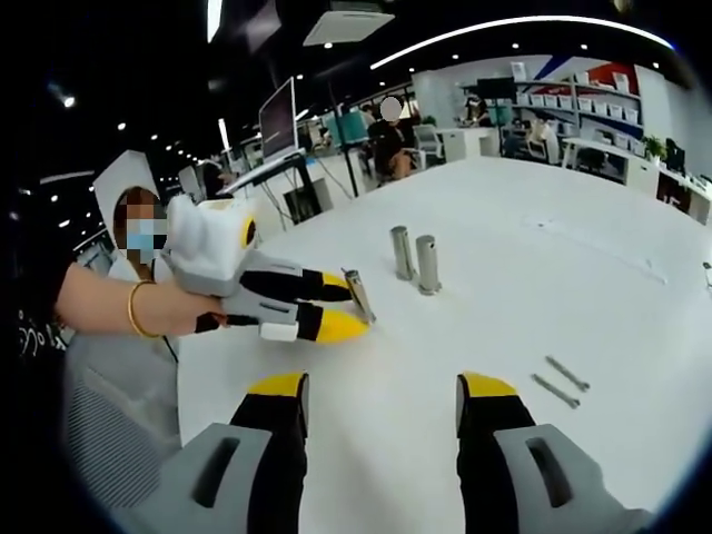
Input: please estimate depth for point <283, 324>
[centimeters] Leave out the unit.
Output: 17.5
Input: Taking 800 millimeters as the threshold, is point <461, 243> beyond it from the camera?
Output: no
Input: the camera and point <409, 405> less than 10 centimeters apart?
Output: no
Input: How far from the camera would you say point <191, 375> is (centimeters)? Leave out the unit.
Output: 21.6
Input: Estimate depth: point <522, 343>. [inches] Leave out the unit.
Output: 6.8
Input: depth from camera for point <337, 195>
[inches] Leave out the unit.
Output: 84.4
